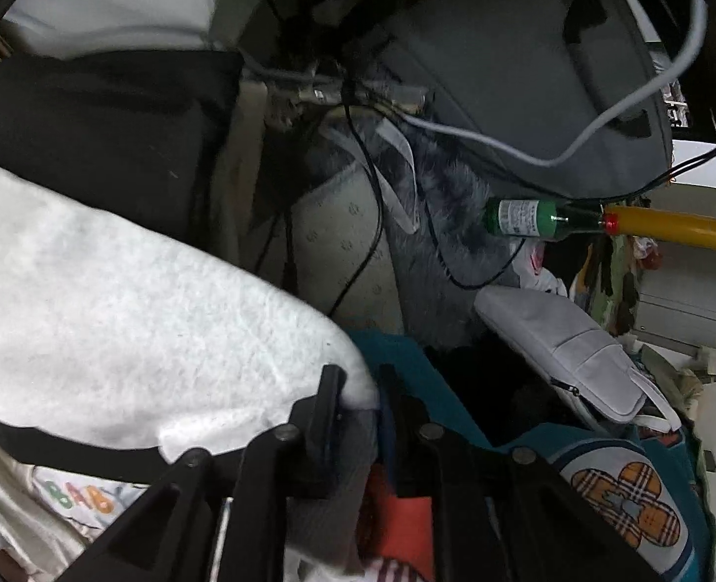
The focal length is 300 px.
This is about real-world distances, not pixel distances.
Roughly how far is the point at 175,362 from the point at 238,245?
0.409 ft

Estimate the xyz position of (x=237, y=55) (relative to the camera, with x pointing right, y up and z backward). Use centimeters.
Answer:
(-7.6, 14.8, -13.6)

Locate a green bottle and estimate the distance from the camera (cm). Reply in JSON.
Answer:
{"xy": [525, 217], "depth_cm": 34.7}

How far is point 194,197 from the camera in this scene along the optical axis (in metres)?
0.144

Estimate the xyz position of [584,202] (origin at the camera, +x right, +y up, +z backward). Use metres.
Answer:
(0.285, 0.113, -0.291)

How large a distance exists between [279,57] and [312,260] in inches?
8.30

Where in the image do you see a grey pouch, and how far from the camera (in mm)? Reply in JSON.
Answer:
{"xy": [569, 355], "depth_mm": 314}

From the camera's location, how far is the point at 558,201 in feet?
1.053

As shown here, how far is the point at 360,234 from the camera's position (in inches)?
11.78

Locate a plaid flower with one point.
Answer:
(628, 508)

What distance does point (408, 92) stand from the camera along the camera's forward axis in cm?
29.6

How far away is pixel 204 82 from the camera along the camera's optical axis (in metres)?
0.123

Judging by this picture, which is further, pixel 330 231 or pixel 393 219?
pixel 393 219

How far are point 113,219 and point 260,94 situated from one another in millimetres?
157

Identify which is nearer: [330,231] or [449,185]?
[330,231]

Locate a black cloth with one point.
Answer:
(86,123)

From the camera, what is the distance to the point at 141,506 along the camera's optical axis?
42 mm

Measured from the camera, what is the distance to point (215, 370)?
134 mm

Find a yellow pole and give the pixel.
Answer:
(677, 229)

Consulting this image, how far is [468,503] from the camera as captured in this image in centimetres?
4.8

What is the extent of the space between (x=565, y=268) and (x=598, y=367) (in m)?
0.359

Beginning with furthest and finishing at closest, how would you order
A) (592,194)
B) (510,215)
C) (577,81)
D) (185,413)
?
(510,215) > (592,194) > (577,81) > (185,413)
